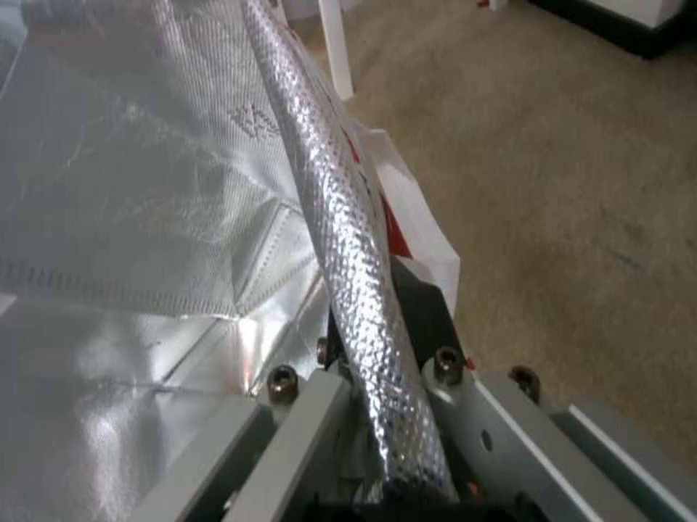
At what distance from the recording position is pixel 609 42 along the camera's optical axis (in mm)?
830

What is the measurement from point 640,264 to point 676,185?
0.512 ft

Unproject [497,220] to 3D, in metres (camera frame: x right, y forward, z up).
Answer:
(0.285, 0.668, 0.064)

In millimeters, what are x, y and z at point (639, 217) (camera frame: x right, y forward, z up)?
(500, 595, 62)

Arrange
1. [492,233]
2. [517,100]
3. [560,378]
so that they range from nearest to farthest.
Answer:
[560,378] < [492,233] < [517,100]

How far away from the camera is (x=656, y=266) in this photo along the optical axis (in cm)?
54.6

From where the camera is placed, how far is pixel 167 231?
229 millimetres

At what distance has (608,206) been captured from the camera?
0.620 meters

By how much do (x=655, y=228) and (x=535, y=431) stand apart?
2.286ft

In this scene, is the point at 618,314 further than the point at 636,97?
No

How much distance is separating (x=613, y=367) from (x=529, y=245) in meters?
0.195

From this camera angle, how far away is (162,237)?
0.749ft

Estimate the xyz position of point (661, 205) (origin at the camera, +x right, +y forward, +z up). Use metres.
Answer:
(0.539, 0.594, 0.078)

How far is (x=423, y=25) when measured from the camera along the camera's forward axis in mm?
1112

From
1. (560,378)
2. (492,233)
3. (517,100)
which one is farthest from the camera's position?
(517,100)

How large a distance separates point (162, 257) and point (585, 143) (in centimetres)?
78.9

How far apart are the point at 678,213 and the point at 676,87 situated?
27.6 centimetres

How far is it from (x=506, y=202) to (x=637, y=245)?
0.213m

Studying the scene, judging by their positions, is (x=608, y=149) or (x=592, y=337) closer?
(x=592, y=337)

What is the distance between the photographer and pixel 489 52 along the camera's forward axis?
0.943 m

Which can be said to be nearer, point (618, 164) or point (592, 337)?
point (592, 337)

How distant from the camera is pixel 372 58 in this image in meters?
1.094

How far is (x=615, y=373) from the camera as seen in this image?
488 mm
